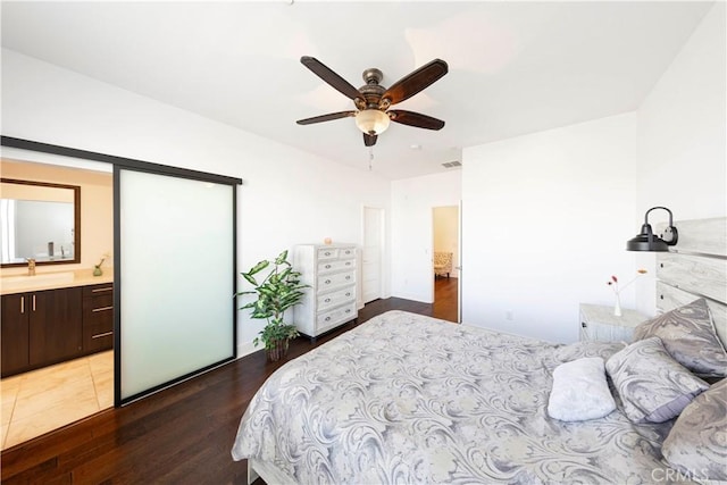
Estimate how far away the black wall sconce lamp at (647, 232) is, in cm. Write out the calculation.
Opposite edges: (626, 241), (678, 241)
Real span: about 34.4 cm
Span in pixels = 678 - 626 = 52 px
Focal length: about 250 px
Depth = focal length * real span / span in pixels = 250 * 34.4 / 52 = 165.4 cm
